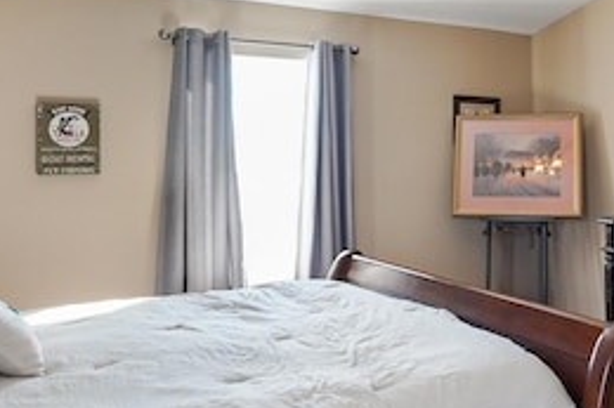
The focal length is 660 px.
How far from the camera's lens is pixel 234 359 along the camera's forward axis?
2.18 meters

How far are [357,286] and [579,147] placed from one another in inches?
92.6

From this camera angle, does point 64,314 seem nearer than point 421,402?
No

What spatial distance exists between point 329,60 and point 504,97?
159 cm

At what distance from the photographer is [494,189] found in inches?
190

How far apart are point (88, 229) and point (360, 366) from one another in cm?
278

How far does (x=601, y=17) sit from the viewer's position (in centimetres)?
457

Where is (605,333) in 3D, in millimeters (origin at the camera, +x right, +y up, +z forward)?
(843, -372, 1754)

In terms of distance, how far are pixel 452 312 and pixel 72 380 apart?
124 cm

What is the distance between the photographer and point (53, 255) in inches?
171

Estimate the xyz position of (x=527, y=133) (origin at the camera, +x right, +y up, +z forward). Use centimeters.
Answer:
(166, 53, 473)

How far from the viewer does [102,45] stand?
436cm

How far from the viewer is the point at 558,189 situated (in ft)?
15.1

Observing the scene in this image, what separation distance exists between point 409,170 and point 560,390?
3327mm

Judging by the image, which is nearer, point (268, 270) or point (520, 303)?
point (520, 303)

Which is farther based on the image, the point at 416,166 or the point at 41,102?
the point at 416,166

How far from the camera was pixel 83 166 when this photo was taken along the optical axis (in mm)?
4348

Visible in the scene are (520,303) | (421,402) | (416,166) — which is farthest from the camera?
(416,166)

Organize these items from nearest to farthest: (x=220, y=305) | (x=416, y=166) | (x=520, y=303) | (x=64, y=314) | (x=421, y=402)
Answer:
(x=421, y=402) → (x=520, y=303) → (x=220, y=305) → (x=64, y=314) → (x=416, y=166)

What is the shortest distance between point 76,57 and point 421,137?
92.1 inches

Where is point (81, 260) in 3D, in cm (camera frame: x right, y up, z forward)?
(-125, -32, 437)

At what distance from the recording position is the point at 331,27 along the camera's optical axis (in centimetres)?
485

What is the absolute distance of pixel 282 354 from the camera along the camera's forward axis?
2191 millimetres
